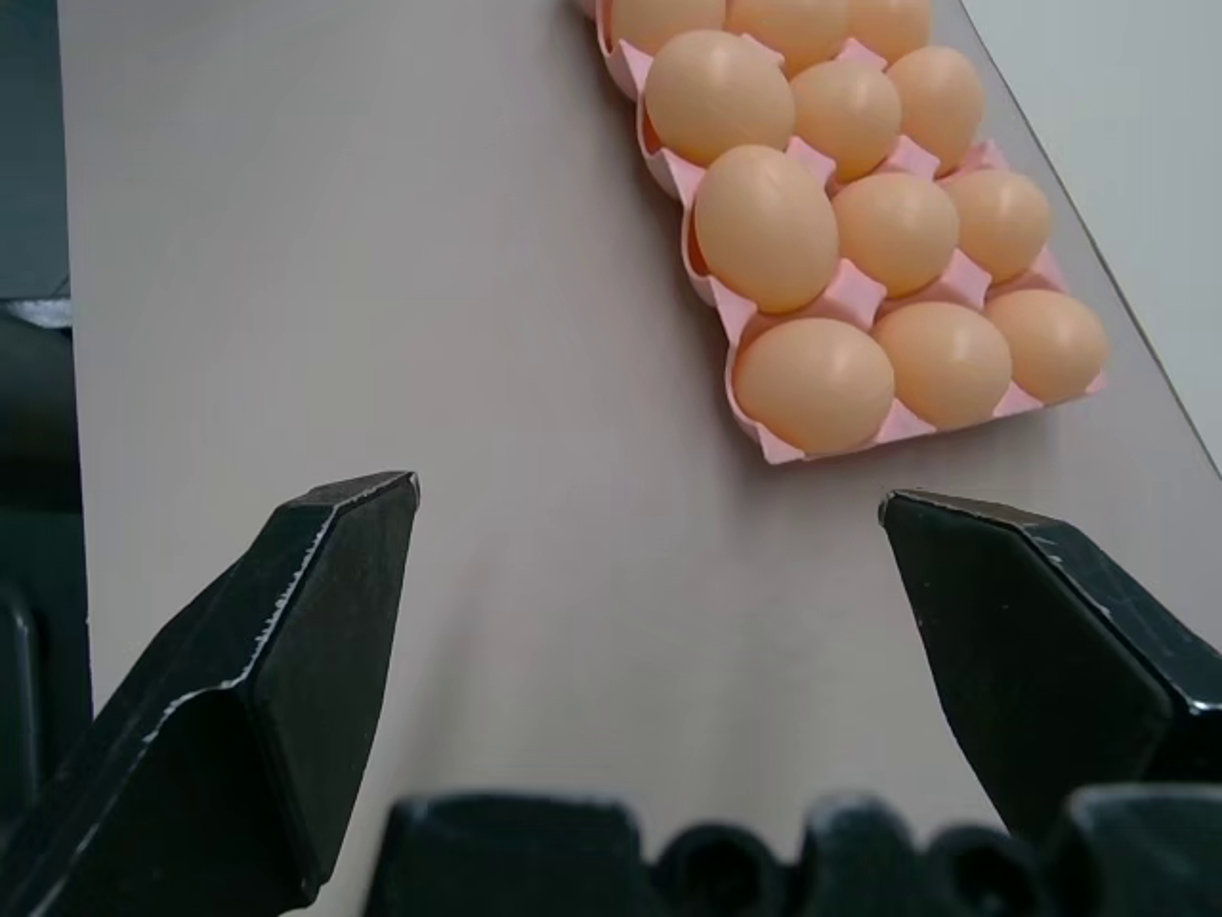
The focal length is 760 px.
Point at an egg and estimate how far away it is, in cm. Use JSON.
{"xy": [812, 381], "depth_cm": 20.6}
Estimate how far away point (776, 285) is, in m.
0.216
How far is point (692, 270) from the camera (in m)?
0.229
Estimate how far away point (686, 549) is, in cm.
21.3
